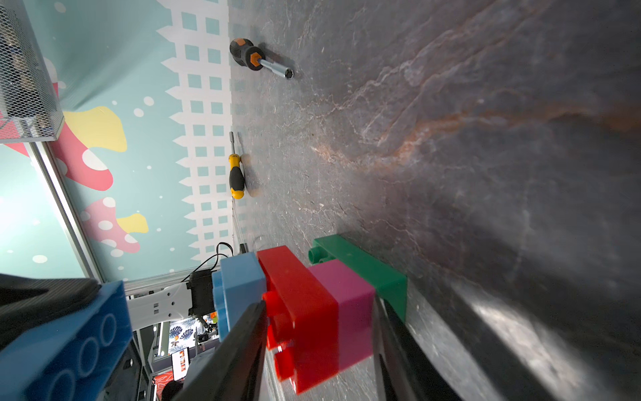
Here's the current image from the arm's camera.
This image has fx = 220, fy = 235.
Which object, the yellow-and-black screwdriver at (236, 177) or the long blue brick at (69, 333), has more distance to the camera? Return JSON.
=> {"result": "yellow-and-black screwdriver"}
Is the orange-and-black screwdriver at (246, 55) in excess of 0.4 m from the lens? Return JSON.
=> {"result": false}
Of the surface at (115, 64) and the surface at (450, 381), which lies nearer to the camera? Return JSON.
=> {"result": "surface at (450, 381)"}
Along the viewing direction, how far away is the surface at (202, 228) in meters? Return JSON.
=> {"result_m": 0.802}
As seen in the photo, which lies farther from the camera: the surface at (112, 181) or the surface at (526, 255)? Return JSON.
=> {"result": "surface at (112, 181)"}
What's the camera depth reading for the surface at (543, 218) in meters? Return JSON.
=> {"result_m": 0.063}
